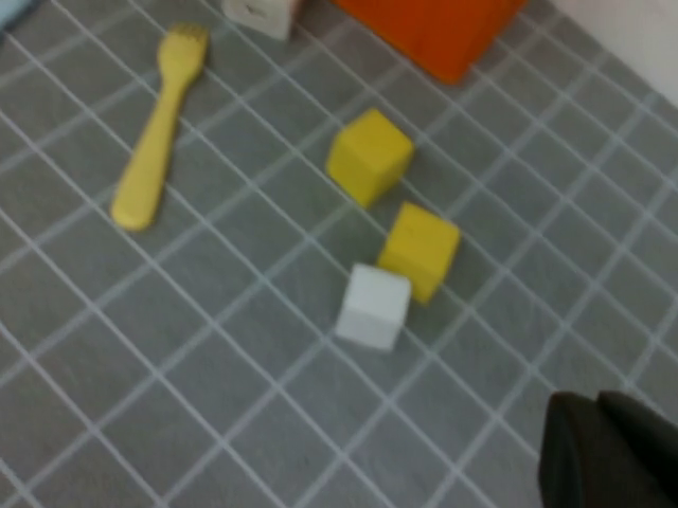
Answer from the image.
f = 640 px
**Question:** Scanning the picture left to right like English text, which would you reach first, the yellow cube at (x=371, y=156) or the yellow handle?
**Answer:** the yellow handle

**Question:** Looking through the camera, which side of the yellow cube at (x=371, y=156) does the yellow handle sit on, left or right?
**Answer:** left

